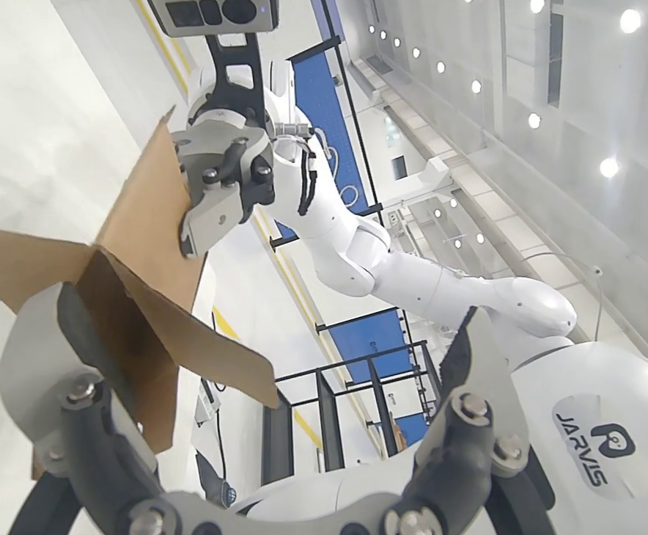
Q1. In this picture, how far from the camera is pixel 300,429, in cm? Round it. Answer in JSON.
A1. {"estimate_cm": 263}

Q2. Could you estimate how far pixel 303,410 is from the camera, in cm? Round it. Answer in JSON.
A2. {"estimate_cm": 280}

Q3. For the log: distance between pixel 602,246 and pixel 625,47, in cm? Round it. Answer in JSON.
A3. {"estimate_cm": 197}

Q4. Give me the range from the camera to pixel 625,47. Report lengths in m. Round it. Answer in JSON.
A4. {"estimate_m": 3.21}

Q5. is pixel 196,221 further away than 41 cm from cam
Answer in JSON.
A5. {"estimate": false}

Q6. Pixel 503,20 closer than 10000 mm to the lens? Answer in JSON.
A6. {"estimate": true}

